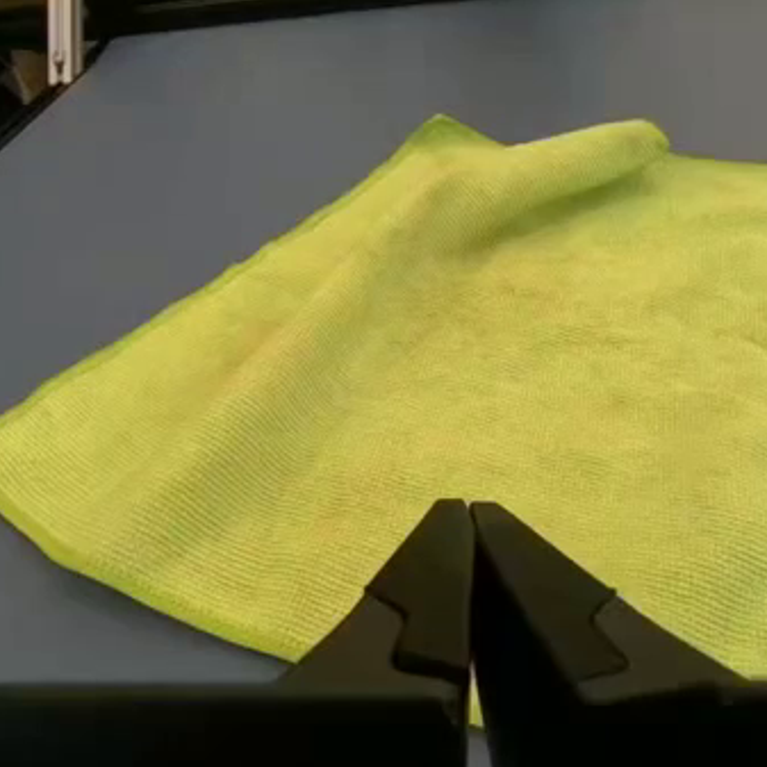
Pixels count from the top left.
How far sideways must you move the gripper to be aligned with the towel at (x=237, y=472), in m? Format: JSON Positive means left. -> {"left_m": 0.057}
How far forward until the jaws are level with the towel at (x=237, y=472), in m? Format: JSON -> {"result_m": 0.112}
